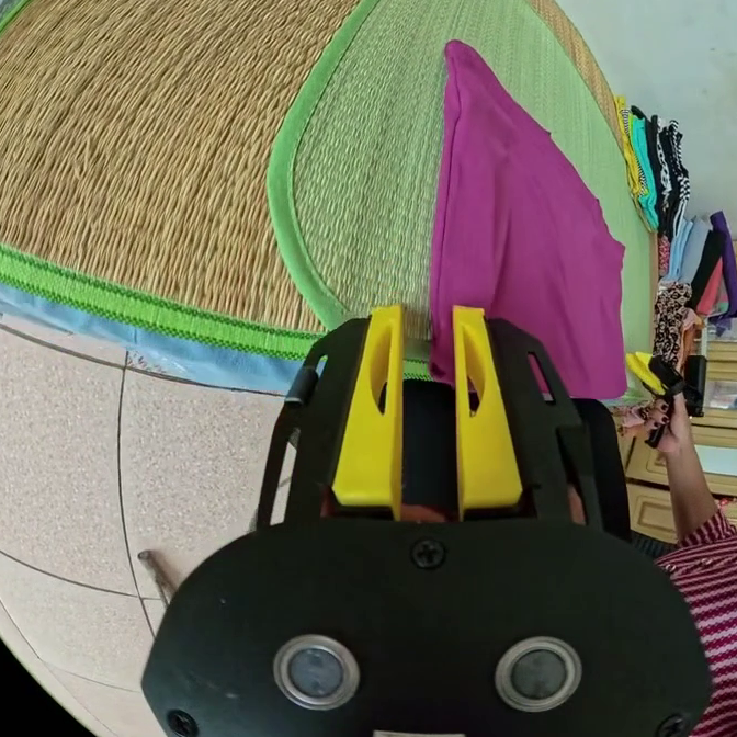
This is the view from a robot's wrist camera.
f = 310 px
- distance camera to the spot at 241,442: 94.8cm
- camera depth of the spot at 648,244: 99.4cm
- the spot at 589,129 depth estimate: 53.5cm
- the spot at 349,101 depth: 21.7cm
